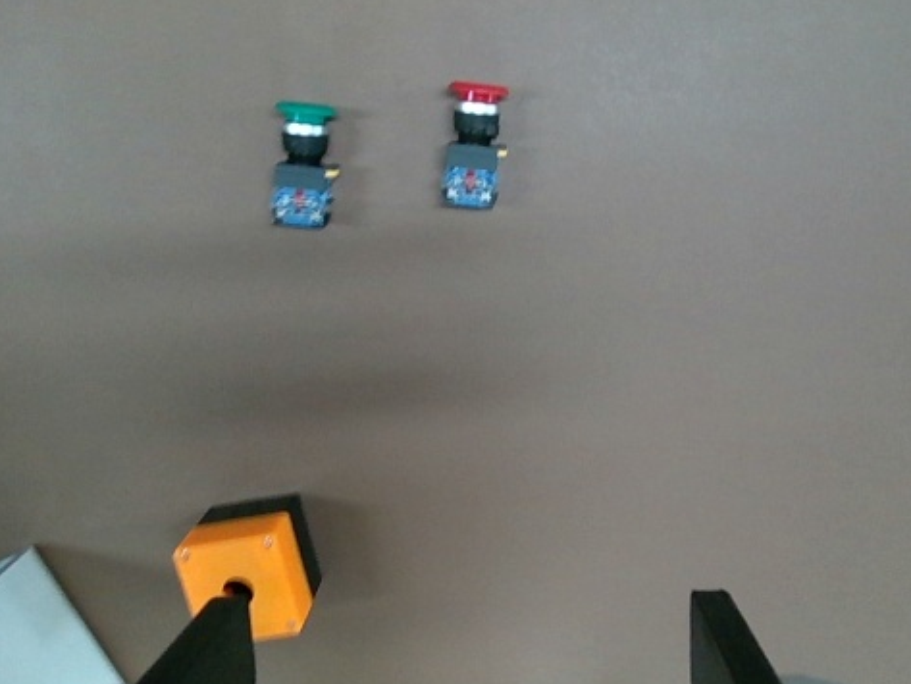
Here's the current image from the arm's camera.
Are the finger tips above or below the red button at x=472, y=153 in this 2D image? below
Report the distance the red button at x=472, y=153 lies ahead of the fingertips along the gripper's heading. ~33.2 cm
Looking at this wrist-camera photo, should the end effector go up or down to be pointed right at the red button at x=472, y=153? up
